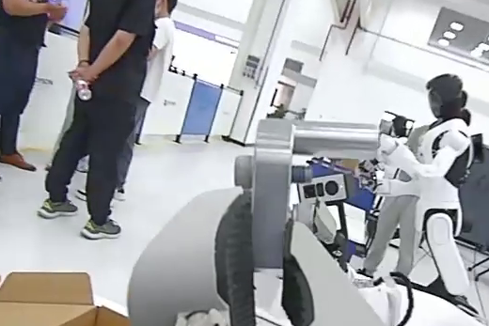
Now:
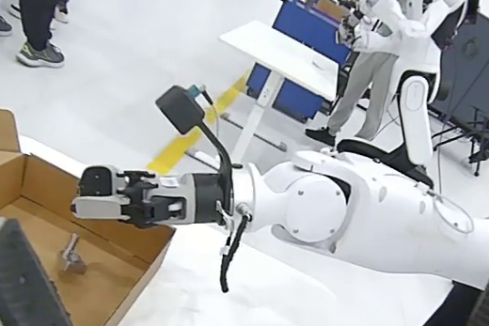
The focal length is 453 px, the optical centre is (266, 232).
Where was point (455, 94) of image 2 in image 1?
[483, 225]
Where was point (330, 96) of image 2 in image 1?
[362, 239]
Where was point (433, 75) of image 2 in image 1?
[455, 211]
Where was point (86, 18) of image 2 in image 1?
[139, 195]
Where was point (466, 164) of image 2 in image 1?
out of view
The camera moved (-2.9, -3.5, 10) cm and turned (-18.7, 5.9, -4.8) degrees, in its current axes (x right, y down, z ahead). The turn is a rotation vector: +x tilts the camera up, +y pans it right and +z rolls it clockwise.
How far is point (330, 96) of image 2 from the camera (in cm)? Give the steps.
Same point in image 1: (362, 239)
Lens distortion: small
Corrected for the turn = (362, 239) rotated by (18.7, -5.9, 4.8) degrees = (323, 94)
Shift in x = 323 - 330 = -7 px, too small to triangulate
Estimated depth ~ 200.5 cm
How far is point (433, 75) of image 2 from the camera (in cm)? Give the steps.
Same point in image 1: (455, 211)
Lens distortion: small
Corrected for the turn = (455, 211) rotated by (18.7, -5.9, 4.8) degrees = (420, 74)
Shift in x = 420 - 433 = -13 px
Pixels from centre = 420 - 266 = 154 px
Depth = (focal length * move right - pixels from centre * move ahead) / shift = (453 * (-2.9) - 154 * 10) / (-13) = (-1313.7 - 1540) / (-13) = -2853.7 / (-13) = 219.5 cm
